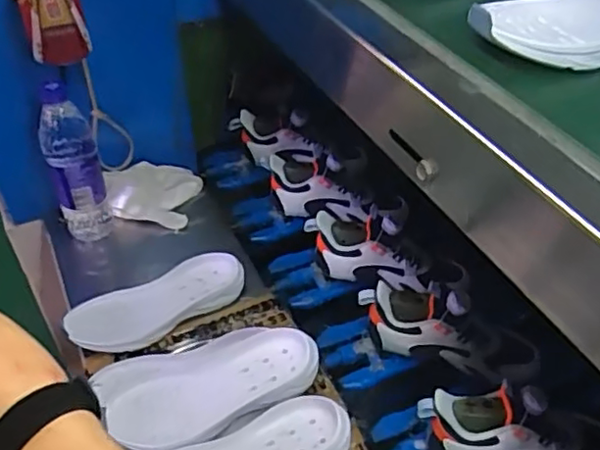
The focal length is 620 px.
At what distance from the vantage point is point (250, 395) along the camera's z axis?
63.4 cm

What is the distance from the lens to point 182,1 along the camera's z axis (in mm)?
812

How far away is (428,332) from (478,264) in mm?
179

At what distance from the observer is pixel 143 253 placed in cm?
88.1

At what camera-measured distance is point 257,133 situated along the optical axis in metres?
1.017

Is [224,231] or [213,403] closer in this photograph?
[213,403]

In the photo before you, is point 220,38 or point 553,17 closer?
point 553,17

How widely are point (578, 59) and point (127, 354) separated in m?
0.551

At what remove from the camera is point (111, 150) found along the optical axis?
88.8 centimetres

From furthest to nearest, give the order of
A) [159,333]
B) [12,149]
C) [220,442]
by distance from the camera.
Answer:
1. [12,149]
2. [159,333]
3. [220,442]

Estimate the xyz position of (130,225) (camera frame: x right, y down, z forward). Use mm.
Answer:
(-242, 0, 896)

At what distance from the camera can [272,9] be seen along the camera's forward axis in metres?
0.704

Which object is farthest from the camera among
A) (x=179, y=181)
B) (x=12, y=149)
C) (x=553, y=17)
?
(x=179, y=181)

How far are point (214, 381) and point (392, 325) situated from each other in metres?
0.216

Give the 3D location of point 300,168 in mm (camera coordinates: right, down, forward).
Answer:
(1, -84, 920)

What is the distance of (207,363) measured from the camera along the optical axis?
669 mm

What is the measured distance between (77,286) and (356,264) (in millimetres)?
399

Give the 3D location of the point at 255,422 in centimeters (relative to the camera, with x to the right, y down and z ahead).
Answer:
(-4.4, 19.3, 60.9)

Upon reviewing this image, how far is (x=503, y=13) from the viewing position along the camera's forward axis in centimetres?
49.4

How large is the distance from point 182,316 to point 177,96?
347mm

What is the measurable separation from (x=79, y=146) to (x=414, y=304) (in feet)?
1.514

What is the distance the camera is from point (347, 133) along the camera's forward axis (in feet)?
3.255

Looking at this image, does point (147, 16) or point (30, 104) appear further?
point (147, 16)
